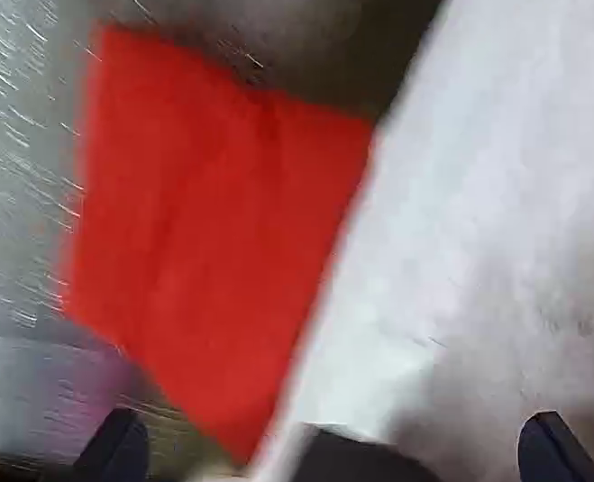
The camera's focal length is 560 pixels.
**Estimate depth: the point at (390, 201). Answer in m. Tell me briefly.**
Somewhere near 0.36 metres.

**Estimate depth: the point at (459, 219). Answer in m. Tell me briefly.**
Somewhere near 0.27 metres.

**Estimate depth: the point at (76, 200). Answer in m. Tell me briefly.**
Somewhere near 0.70 metres.

**Estimate depth: the point at (133, 101). Answer in m. Tell me briefly.**
Somewhere near 0.59 metres.

**Estimate depth: the point at (335, 322). Answer in m. Tell me briefly.**
Somewhere near 0.40 metres.

**Estimate depth: the point at (165, 298). Answer in m. Tell me briefly.**
Somewhere near 0.60 metres.

